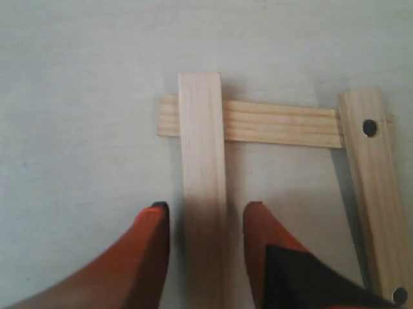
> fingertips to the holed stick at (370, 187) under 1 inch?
no
